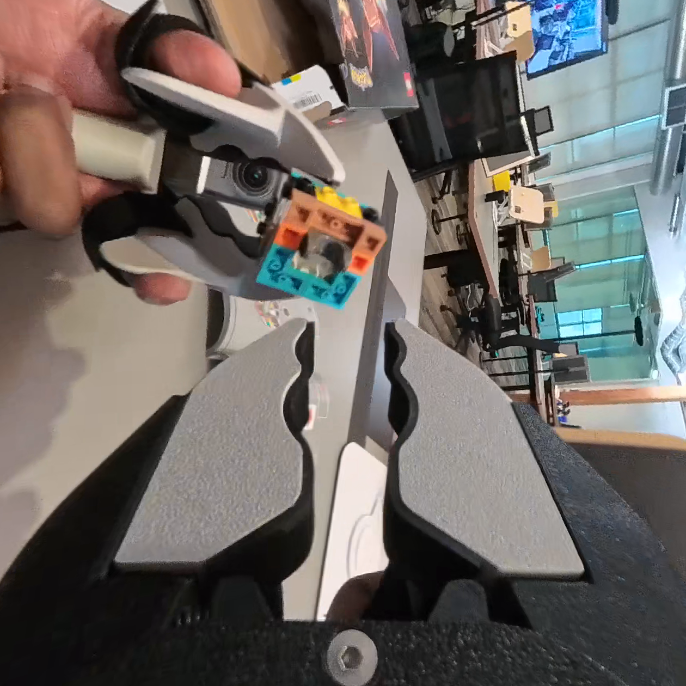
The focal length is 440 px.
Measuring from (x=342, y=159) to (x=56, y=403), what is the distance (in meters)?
0.46

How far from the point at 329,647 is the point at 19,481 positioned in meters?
0.22

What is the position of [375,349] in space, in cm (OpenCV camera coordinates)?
(4.6, 1.0, 60.0)

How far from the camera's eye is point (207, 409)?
92 millimetres

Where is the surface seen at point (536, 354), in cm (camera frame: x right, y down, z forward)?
(190.5, 12.1, 425.4)

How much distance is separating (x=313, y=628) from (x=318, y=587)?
0.42m

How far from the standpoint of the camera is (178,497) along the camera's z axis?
0.07 meters

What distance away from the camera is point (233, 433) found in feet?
0.28

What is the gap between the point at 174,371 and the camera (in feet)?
0.98

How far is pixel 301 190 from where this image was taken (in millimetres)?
137

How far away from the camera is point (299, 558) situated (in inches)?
3.00

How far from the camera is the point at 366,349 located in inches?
22.79

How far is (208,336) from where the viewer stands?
0.33 m

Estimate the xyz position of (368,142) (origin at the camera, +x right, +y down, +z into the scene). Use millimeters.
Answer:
(40, -299, 663)

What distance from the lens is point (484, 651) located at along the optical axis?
1.96 inches
